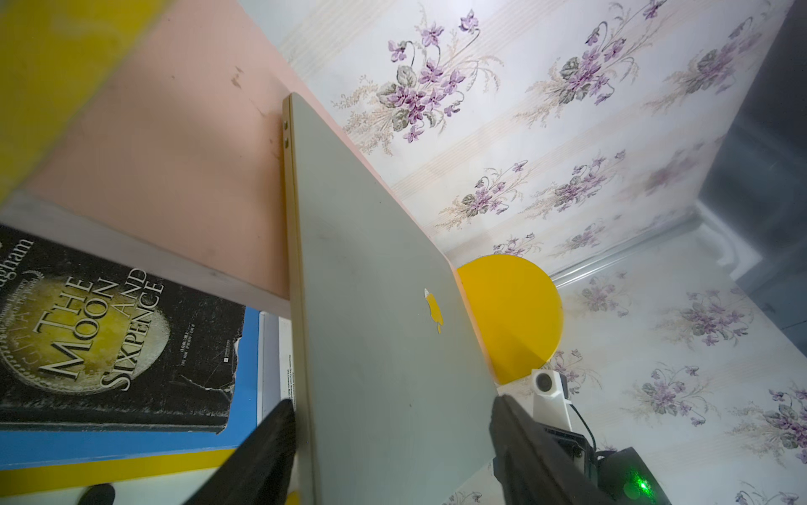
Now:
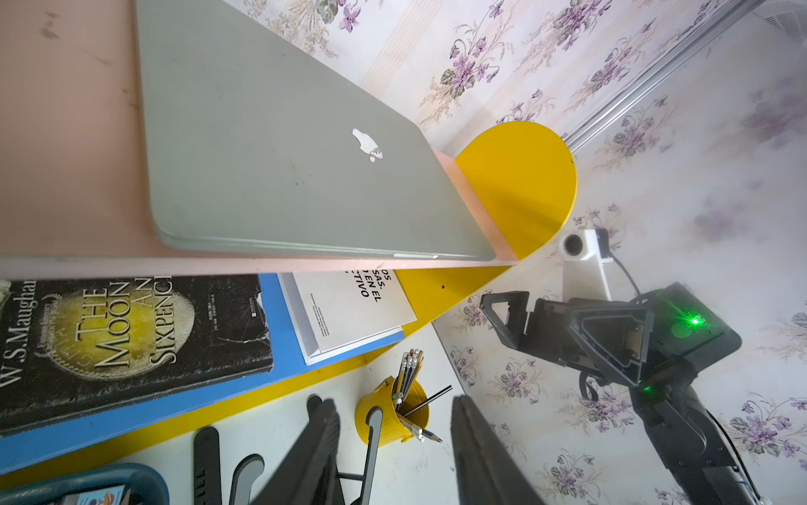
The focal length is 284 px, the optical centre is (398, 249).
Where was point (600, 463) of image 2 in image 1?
out of view
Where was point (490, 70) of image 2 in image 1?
[501, 206]
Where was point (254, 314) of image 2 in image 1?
[225, 360]
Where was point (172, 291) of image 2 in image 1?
[156, 307]
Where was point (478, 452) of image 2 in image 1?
on the gripper
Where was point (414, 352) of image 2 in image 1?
hidden
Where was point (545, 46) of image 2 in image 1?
[545, 204]
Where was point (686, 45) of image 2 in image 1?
[642, 239]
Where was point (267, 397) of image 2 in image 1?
[188, 464]
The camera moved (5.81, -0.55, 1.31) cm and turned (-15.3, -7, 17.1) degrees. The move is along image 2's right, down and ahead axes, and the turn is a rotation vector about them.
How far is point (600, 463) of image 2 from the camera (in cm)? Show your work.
Match in image 1: out of view, so can't triangulate
Estimated depth ≈ 69.7 cm
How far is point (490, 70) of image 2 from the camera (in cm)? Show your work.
Match in image 1: (501, 206)
Lens distortion: small, but non-square pixels can throw off triangulation
Estimated depth ≈ 45.5 cm
